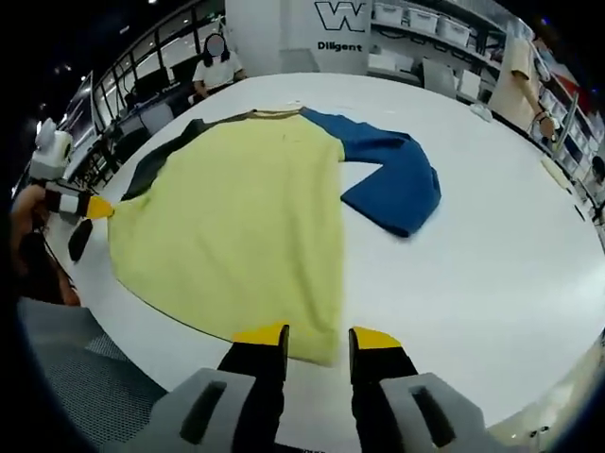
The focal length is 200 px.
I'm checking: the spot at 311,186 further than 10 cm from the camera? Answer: yep
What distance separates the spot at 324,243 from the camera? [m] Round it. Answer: 0.18 m
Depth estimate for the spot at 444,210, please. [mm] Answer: 205 mm
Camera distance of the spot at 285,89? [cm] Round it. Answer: 54 cm
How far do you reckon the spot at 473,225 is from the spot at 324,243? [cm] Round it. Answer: 19 cm
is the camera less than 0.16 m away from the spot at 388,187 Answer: nope
